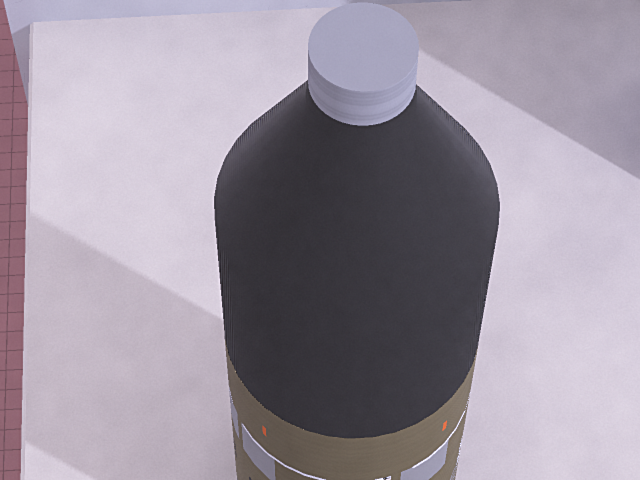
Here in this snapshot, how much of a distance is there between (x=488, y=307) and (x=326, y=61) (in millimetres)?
334

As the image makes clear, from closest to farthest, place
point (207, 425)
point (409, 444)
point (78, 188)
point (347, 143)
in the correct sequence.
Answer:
point (347, 143)
point (409, 444)
point (207, 425)
point (78, 188)

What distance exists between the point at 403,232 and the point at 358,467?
5.09 inches

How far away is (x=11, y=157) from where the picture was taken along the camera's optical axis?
190.0 cm

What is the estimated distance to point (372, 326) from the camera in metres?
0.529

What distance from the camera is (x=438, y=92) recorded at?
85.8 centimetres

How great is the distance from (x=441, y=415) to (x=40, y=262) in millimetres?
266

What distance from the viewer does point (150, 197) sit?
82.7cm

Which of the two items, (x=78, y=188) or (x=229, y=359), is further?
(x=78, y=188)

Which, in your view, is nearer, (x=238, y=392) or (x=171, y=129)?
(x=238, y=392)

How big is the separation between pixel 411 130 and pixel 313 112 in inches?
1.11

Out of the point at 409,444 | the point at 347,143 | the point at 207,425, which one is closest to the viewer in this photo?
the point at 347,143

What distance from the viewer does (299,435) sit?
60.2cm

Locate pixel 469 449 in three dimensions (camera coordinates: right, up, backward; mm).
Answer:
(64, -89, -762)

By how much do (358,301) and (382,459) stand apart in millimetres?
106

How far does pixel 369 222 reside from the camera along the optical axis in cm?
51.0

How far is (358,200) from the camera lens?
506 mm

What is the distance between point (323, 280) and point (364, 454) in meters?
0.105

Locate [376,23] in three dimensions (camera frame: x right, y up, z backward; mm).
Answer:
(15, 59, -488)

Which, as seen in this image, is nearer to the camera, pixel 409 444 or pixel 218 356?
pixel 409 444

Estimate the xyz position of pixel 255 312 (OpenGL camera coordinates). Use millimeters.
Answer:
(-20, -22, -547)

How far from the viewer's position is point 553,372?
2.563ft

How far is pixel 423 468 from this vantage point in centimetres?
63.7
